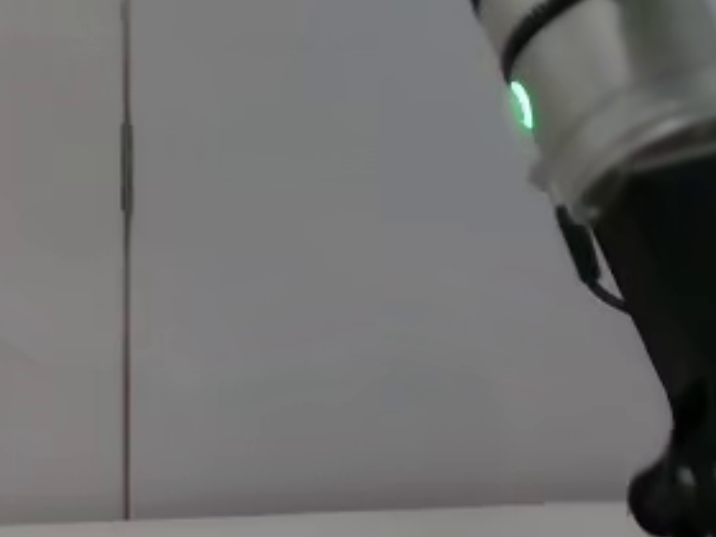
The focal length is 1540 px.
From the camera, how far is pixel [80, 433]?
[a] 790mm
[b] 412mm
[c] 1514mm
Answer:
[a]
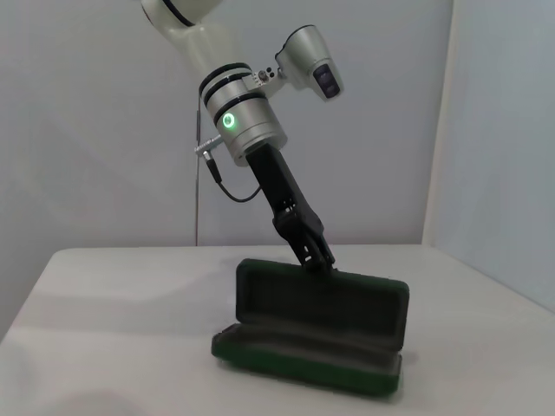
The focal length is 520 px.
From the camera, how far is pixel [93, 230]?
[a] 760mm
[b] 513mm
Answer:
[a]
